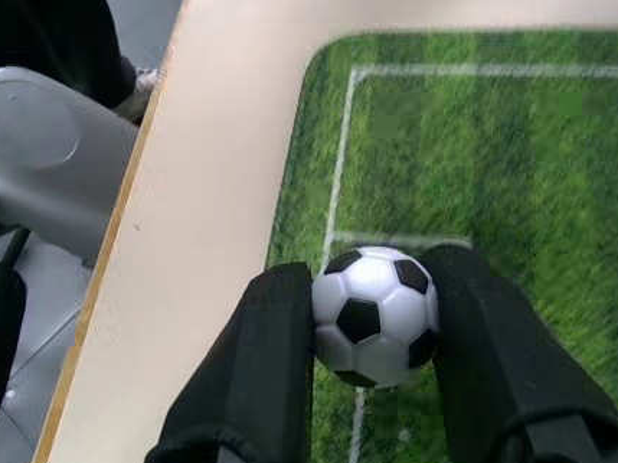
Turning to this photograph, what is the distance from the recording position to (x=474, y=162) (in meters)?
0.132

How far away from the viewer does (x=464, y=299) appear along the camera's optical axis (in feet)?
0.253

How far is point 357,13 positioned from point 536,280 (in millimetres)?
90

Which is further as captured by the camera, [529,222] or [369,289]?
[529,222]

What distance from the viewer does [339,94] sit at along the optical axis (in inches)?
5.83

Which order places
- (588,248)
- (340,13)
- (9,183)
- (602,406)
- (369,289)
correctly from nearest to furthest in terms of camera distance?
(602,406) → (369,289) → (588,248) → (340,13) → (9,183)

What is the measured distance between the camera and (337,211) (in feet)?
0.437

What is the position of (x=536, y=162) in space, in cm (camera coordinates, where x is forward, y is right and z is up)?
(12.8, 5.3, 1.6)

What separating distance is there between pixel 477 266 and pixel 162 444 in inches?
1.98

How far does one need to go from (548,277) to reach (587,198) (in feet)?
0.069

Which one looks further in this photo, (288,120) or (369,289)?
(288,120)

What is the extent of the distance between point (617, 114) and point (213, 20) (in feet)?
0.366

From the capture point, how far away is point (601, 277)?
0.373 feet

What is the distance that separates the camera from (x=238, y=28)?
164 mm

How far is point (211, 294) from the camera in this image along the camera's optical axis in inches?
5.03

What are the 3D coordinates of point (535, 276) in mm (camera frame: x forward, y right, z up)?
(117, 48, -9)

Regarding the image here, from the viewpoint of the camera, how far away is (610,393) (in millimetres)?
103

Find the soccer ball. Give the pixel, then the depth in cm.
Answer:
(376,312), 8.3 cm
